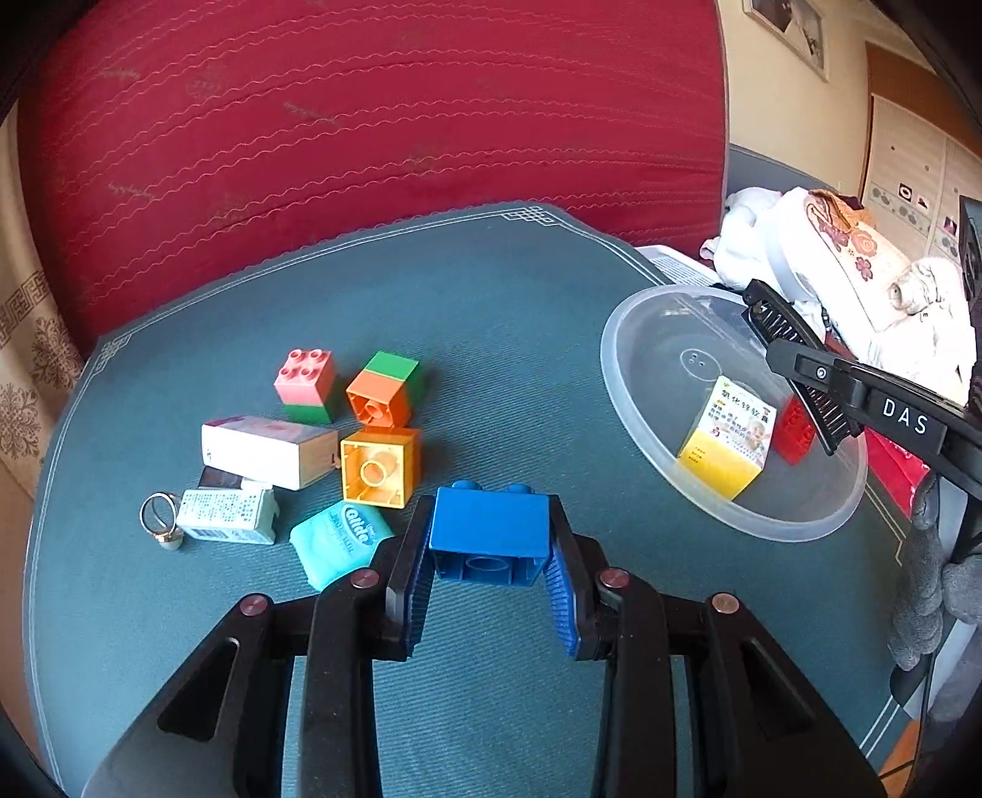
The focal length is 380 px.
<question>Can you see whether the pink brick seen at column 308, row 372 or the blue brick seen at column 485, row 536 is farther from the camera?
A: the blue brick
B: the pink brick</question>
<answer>B</answer>
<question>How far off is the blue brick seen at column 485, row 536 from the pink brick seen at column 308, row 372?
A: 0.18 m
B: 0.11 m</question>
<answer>A</answer>
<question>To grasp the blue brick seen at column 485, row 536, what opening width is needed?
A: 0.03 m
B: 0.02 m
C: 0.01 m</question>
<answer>A</answer>
